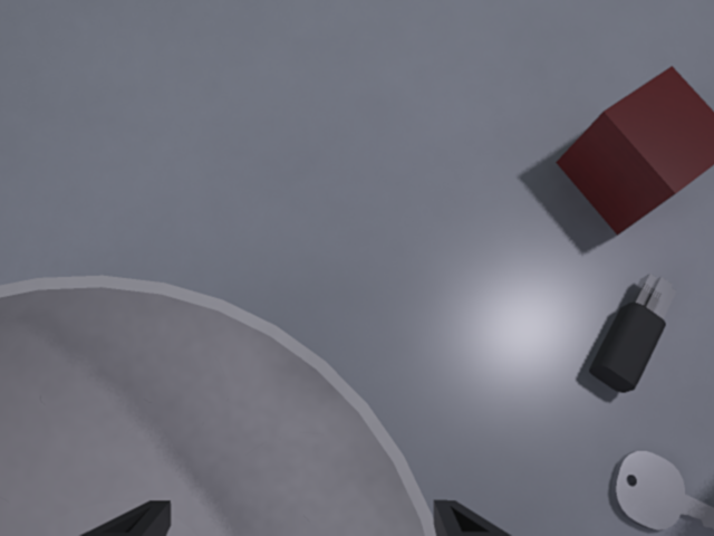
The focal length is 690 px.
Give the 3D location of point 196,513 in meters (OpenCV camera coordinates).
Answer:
(-0.048, 0.074, 0.208)

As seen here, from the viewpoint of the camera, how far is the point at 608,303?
0.863 ft

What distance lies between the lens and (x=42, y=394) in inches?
7.64

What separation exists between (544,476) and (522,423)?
1.9 cm

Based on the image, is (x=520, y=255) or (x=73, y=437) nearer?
(x=73, y=437)

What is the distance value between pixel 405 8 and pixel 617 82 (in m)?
0.097

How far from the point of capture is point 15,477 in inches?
7.83

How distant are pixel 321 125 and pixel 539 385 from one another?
126mm

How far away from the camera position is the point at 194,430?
20.6 cm

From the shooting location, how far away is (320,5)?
286 millimetres

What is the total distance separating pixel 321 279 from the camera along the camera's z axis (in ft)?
0.806

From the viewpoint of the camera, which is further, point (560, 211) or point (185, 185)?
point (560, 211)

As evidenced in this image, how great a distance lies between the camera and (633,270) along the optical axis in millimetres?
270

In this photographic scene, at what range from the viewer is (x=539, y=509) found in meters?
0.232

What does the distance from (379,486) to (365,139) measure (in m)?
0.140

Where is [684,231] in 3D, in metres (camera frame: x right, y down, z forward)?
(0.131, -0.015, 0.280)
